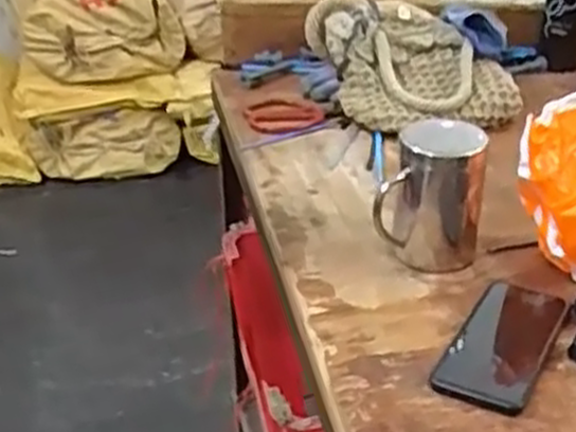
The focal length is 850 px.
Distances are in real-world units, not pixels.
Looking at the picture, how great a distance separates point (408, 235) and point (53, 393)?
46.33 inches

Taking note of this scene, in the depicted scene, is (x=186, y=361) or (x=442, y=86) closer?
(x=442, y=86)

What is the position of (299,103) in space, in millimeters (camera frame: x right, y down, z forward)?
(16, -136, 1068)

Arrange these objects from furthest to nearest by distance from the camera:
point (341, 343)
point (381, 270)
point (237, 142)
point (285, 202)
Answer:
point (237, 142) → point (285, 202) → point (381, 270) → point (341, 343)

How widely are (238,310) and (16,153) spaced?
1389 millimetres

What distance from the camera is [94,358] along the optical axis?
1.814 meters

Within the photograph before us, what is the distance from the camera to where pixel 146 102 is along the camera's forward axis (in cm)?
236.6

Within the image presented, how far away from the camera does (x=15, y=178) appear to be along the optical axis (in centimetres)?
236.7

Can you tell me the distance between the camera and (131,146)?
2.421m

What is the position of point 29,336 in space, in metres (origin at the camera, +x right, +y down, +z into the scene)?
(-0.540, 0.260, 1.897)

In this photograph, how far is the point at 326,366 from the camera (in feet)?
2.121

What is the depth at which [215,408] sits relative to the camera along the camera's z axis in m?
1.621

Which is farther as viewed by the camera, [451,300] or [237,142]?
[237,142]

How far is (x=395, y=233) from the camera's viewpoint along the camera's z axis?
780 millimetres

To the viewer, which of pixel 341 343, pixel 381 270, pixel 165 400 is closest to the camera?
pixel 341 343

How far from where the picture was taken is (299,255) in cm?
78.2

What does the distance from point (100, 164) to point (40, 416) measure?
88.0 cm

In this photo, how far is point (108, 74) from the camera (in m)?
2.312

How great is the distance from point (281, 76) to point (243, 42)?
63 mm

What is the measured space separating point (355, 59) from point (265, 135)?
0.141 m

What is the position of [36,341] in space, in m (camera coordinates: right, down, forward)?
(-0.520, 0.269, 1.878)

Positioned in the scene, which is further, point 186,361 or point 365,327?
point 186,361

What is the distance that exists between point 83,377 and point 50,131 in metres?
0.793
